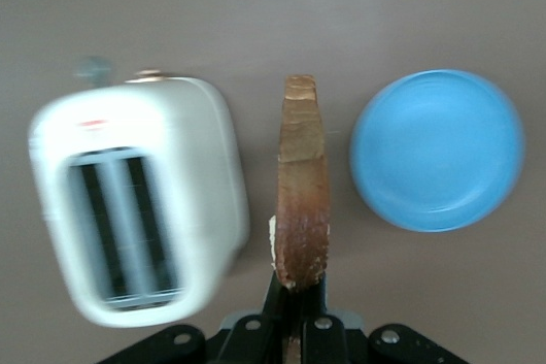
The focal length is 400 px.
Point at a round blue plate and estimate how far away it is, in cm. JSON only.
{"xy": [437, 139], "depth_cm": 49.0}
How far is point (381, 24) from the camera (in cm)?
47.1
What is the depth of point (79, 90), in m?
0.482
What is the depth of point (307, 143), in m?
0.173
